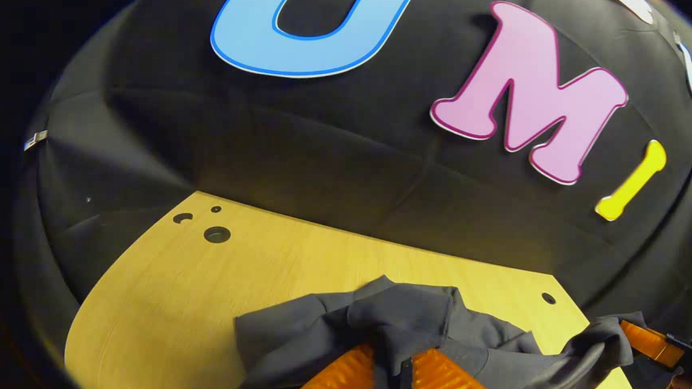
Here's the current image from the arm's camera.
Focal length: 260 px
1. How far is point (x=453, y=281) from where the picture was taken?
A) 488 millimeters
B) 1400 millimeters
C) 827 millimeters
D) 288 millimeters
A)
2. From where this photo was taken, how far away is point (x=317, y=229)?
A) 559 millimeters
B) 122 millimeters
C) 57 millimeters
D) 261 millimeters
A)
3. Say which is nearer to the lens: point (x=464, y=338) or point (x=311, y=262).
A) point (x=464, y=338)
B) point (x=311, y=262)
A)
